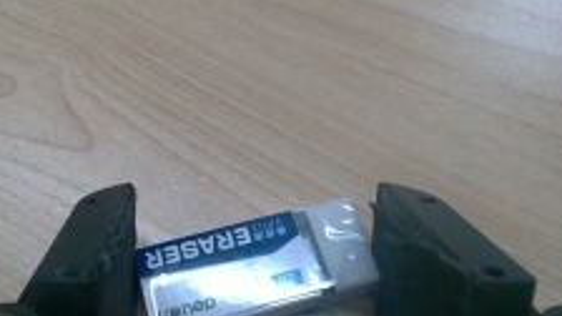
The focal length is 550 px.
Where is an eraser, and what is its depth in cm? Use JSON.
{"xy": [242, 274], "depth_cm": 8.8}
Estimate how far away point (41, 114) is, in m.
0.128
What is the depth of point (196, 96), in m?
0.130
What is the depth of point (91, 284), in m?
0.069
